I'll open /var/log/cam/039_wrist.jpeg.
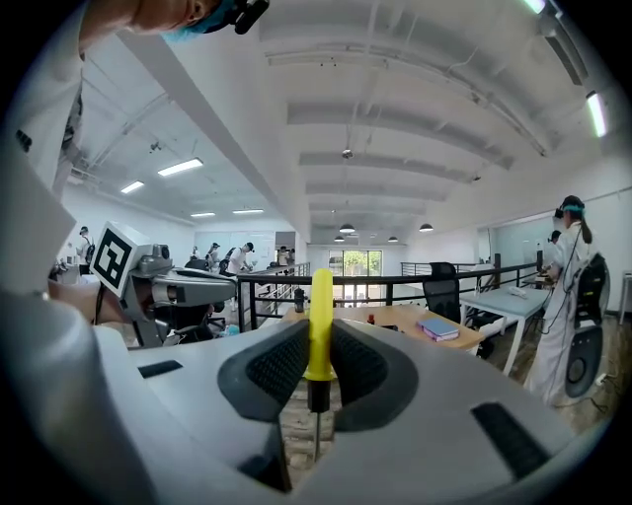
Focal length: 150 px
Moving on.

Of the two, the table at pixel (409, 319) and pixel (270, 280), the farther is pixel (270, 280).
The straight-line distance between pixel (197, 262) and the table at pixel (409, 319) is 194 centimetres.
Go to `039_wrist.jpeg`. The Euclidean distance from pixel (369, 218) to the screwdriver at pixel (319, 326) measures 707 centimetres.
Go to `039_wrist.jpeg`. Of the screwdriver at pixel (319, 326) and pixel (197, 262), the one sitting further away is pixel (197, 262).
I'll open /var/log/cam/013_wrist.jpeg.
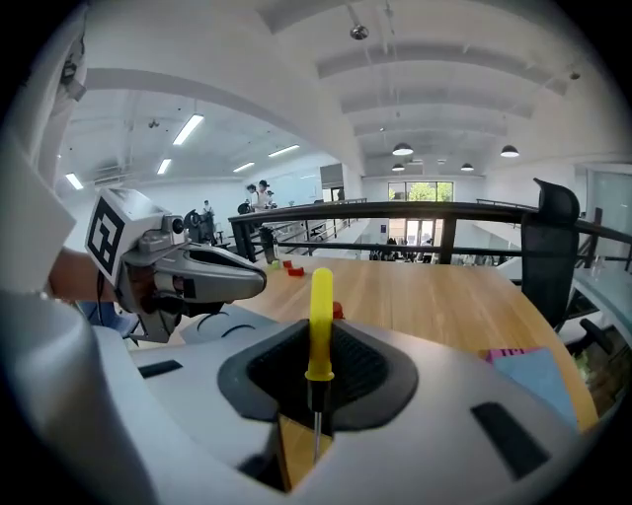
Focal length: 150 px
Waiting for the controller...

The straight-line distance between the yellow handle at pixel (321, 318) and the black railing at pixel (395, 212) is 70 centimetres.
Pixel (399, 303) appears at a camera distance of 38 centimetres.
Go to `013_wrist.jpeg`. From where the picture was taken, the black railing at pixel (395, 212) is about 67 centimetres away.
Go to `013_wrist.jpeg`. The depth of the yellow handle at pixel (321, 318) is 11 centimetres.
